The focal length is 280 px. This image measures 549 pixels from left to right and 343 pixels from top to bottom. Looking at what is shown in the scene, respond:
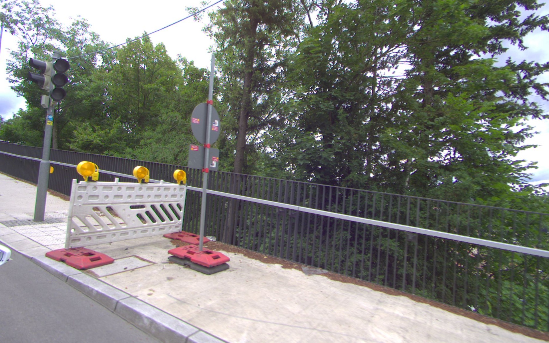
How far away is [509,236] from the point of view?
7215mm

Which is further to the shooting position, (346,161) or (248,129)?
(248,129)

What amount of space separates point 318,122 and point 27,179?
11221mm

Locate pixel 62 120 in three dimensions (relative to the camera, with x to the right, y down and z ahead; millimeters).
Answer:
(-15149, -4012, 20059)

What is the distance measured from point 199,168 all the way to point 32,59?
4.54m

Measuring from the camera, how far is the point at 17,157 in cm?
1115

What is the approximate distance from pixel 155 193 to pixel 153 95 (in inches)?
614

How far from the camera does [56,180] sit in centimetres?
953

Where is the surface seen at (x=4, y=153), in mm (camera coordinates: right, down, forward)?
(-11532, -1048, 12004)

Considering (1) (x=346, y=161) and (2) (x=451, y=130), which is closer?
(1) (x=346, y=161)

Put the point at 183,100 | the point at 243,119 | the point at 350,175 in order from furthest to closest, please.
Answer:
the point at 183,100 → the point at 243,119 → the point at 350,175

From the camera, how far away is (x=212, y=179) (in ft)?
19.7

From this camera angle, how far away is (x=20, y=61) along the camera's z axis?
16.8 metres

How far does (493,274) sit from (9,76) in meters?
24.9

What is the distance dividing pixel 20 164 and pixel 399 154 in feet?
46.1

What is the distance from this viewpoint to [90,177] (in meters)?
4.12

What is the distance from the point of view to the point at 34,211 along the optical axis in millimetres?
6700

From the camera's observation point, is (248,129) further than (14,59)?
No

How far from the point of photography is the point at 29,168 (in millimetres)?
10776

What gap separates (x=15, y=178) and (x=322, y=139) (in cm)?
1238

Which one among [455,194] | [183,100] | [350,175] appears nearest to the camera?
[455,194]

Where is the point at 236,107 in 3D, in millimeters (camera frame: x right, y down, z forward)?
(-1413, -2460, 10098)

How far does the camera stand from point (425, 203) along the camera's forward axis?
6.78 meters
